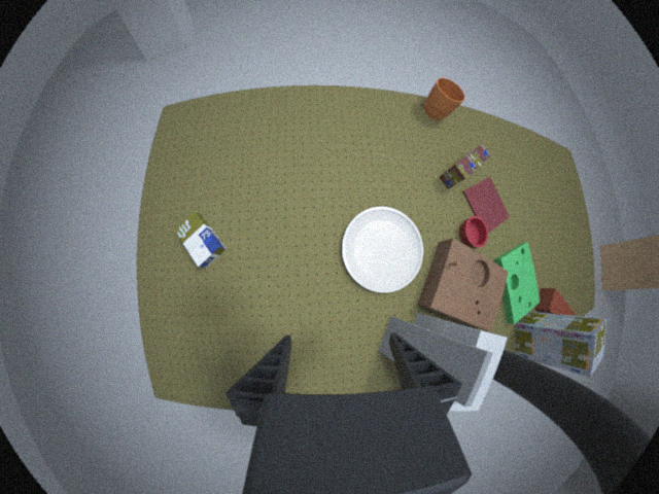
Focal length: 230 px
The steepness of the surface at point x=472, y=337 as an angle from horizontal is 90°.
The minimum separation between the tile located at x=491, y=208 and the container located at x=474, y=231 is 0.3 inches.
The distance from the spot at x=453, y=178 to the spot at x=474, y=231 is 4.5 inches.
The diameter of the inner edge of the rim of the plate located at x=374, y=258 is 5.3 inches.
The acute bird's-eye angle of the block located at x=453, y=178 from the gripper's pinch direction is 37°.
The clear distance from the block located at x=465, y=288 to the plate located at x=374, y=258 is 1.1 inches.
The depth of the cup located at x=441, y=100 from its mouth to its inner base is 3.1 inches.
